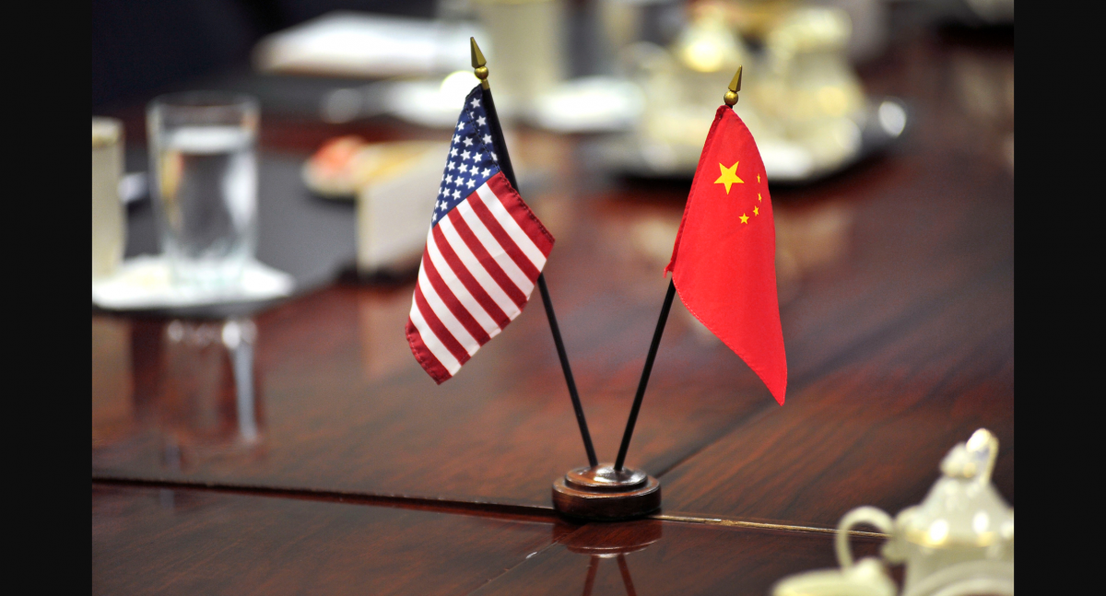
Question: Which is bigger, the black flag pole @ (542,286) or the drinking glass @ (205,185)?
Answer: the black flag pole

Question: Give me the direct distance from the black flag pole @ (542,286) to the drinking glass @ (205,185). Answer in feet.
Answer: 1.6 ft

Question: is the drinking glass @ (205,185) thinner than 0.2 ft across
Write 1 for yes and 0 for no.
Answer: 0

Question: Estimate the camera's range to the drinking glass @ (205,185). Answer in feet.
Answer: 5.0 ft

